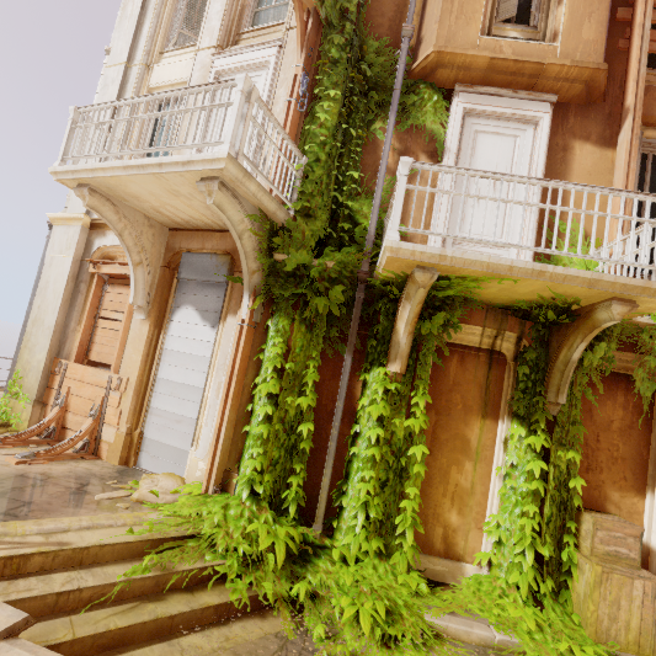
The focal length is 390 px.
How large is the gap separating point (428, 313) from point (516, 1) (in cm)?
571

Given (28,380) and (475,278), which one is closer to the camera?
(475,278)

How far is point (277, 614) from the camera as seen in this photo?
14.9ft

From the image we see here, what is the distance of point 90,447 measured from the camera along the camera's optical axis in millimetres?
7255

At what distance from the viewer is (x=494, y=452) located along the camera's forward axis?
20.7 ft

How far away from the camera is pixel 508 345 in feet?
20.9

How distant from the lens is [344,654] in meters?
4.14

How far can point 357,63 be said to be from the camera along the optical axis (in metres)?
7.23

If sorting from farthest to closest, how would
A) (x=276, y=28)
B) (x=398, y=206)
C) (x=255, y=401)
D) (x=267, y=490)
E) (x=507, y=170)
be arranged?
(x=276, y=28), (x=507, y=170), (x=255, y=401), (x=267, y=490), (x=398, y=206)

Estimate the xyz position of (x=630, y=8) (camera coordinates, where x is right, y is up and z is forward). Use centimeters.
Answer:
(534, 566, 728)

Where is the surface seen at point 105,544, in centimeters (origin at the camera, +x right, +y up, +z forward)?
(-245, -238, 419)

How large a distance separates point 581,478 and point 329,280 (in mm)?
4946

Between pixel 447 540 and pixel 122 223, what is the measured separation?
7.48 metres

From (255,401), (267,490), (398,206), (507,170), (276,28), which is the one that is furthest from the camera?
(276,28)

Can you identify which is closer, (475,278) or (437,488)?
(475,278)

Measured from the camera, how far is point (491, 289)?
215 inches

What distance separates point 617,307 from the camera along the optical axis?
4835 mm

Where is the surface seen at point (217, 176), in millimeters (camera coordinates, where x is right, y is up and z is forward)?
(-1457, 1976, 5112)

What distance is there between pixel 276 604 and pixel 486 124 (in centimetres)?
788

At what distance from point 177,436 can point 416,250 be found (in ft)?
17.0

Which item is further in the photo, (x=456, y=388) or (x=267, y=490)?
(x=456, y=388)

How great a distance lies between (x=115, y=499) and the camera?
5.52 m

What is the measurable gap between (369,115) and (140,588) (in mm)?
7779
